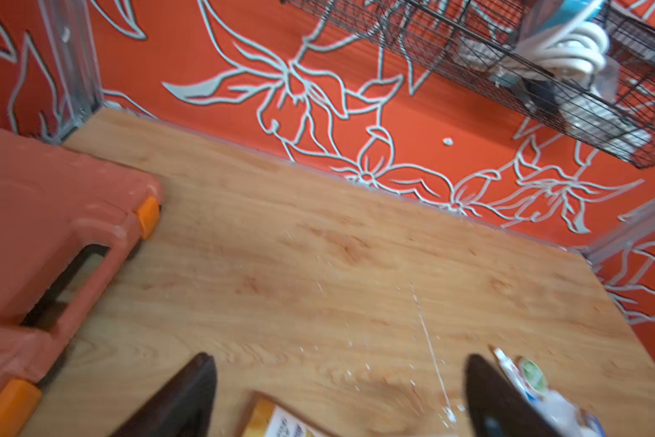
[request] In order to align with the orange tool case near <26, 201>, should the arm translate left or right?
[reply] The orange tool case near <26, 201>? left.
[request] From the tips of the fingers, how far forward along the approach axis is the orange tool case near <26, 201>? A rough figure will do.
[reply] That'd be 18 cm.
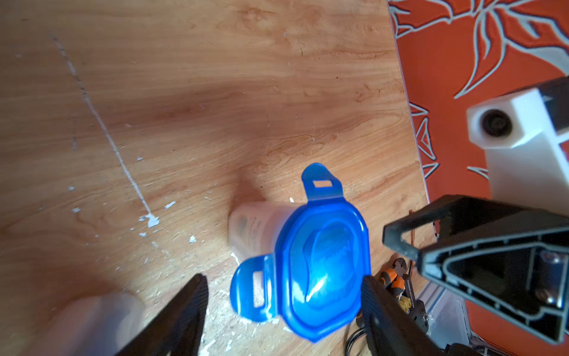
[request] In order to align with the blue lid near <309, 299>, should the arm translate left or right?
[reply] The blue lid near <309, 299>? right.
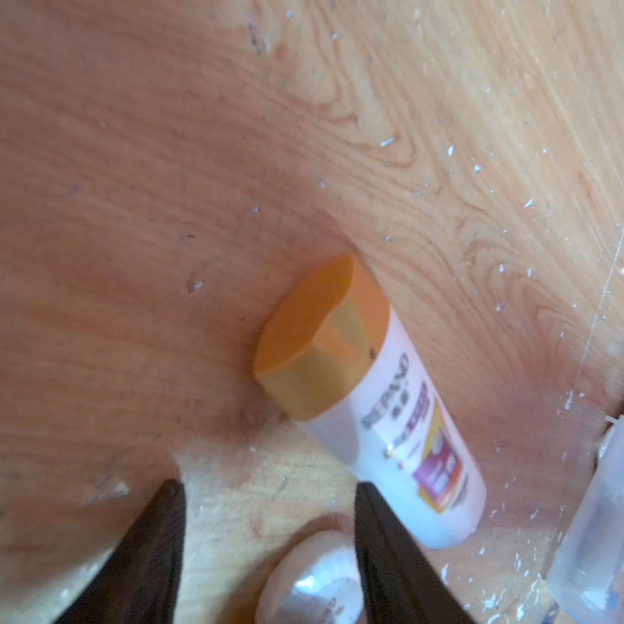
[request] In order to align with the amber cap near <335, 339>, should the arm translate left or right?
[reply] The amber cap near <335, 339>? right.
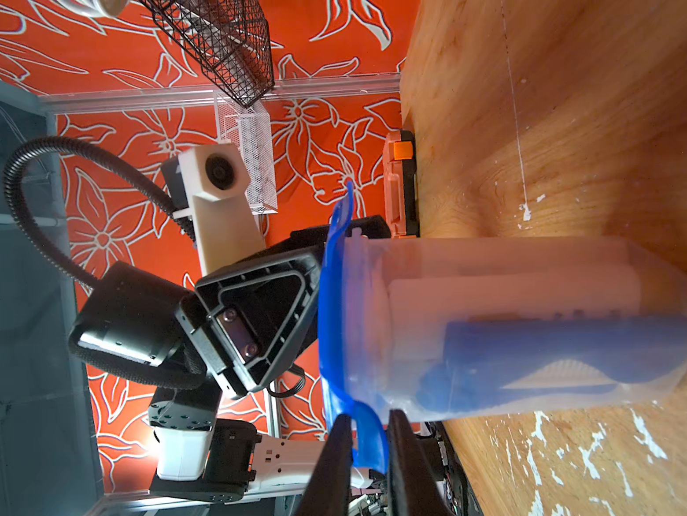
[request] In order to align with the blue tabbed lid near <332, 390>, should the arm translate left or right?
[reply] The blue tabbed lid near <332, 390>? left.
